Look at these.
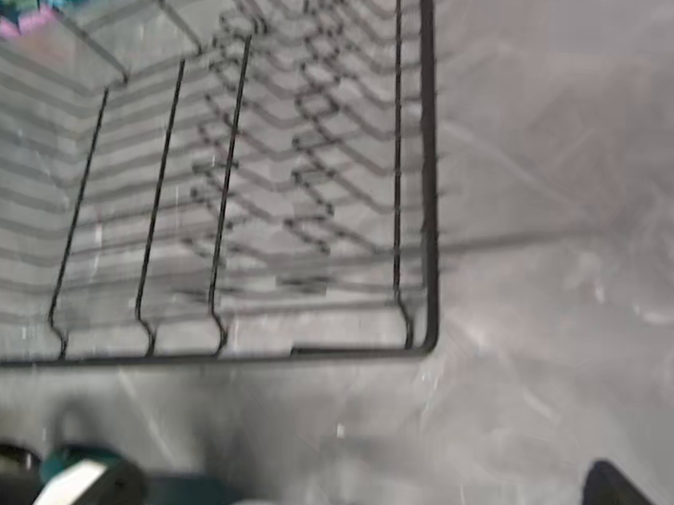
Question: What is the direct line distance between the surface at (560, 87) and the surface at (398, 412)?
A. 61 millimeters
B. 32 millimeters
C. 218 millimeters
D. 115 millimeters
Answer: C.

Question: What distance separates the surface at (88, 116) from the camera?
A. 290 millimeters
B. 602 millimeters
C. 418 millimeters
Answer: B.

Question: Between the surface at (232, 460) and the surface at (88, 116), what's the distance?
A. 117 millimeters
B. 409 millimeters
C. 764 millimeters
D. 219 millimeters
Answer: B.

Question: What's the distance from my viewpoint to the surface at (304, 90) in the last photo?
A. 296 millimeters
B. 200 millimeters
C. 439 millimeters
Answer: C.

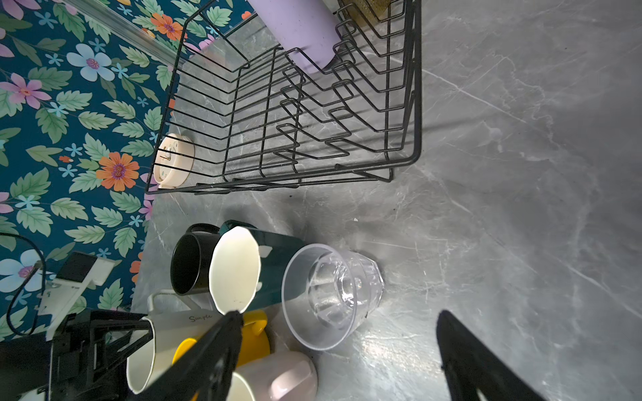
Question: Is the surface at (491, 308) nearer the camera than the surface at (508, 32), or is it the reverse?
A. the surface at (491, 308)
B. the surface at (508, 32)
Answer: A.

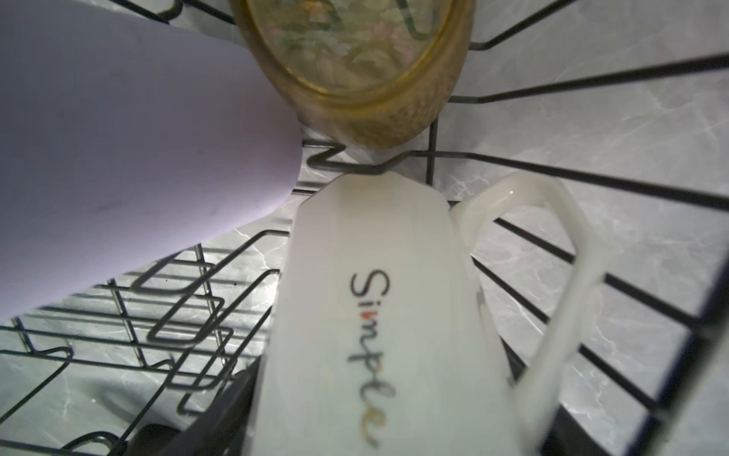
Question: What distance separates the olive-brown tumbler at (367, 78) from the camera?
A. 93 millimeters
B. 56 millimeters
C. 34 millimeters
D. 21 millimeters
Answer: B.

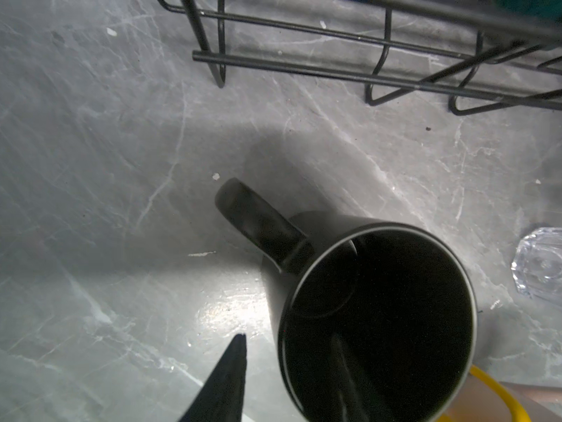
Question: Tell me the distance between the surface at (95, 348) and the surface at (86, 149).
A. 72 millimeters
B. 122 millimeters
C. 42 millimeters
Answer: B.

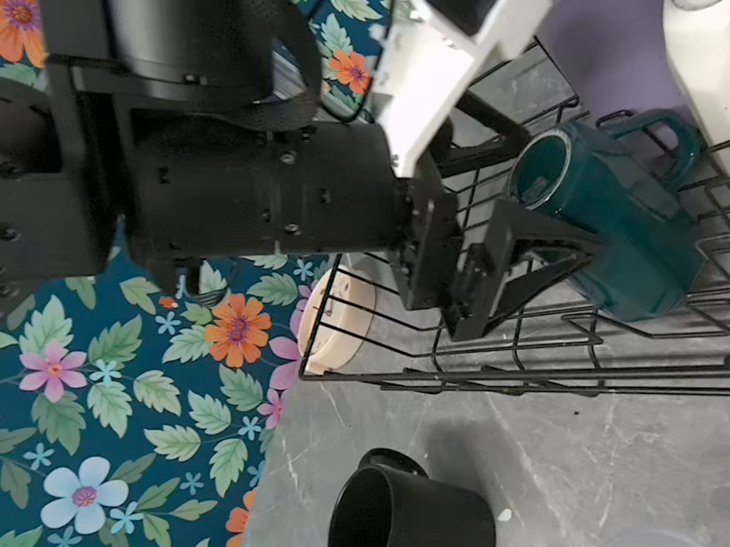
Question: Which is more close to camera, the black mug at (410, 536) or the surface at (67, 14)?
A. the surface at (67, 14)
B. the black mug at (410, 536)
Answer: A.

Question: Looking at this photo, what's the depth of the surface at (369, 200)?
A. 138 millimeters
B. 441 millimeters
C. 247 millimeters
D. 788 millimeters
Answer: C.

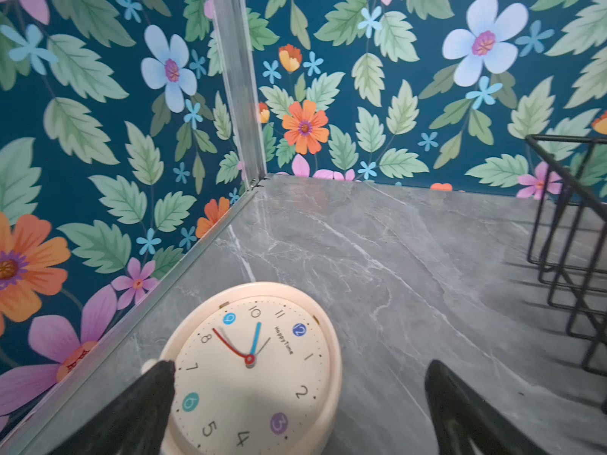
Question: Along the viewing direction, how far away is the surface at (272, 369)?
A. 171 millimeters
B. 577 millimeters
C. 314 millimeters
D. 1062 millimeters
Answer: A.

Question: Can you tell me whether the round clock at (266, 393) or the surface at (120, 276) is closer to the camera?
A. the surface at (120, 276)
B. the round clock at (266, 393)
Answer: B.

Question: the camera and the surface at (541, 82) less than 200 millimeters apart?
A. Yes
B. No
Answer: B.

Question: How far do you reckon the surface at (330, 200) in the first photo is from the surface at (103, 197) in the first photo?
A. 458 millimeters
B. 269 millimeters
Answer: B.

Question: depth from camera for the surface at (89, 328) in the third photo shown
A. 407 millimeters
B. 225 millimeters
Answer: B.

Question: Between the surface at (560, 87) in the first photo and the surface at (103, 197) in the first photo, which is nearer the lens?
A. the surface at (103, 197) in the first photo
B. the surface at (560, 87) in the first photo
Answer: B.

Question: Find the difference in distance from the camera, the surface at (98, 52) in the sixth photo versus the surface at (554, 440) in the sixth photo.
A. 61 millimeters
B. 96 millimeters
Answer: B.

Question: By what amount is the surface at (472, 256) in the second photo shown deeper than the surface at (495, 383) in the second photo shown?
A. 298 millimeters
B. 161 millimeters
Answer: B.

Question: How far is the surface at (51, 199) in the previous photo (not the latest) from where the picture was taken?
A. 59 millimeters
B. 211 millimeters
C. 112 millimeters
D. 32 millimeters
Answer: B.

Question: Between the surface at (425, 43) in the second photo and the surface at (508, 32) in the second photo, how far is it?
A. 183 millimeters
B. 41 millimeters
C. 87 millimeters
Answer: C.

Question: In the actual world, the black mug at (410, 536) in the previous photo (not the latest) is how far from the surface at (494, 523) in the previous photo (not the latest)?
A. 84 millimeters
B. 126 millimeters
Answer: A.

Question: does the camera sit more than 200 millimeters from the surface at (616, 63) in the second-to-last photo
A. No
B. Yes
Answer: B.

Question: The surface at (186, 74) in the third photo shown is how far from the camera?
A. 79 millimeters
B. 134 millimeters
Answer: A.

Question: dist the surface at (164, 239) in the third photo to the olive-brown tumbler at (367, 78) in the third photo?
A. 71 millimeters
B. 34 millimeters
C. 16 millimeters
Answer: A.

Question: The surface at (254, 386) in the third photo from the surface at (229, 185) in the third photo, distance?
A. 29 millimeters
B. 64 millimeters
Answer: B.

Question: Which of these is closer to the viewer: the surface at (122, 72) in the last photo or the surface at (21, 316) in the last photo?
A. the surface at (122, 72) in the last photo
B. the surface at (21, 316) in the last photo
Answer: B.

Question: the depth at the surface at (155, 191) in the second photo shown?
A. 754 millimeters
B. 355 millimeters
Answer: B.

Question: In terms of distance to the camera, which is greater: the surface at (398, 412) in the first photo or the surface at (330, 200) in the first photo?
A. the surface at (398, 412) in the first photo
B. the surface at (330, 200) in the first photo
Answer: B.

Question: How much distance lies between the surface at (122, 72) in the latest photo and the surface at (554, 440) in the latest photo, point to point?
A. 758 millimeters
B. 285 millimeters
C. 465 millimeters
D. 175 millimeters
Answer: C.

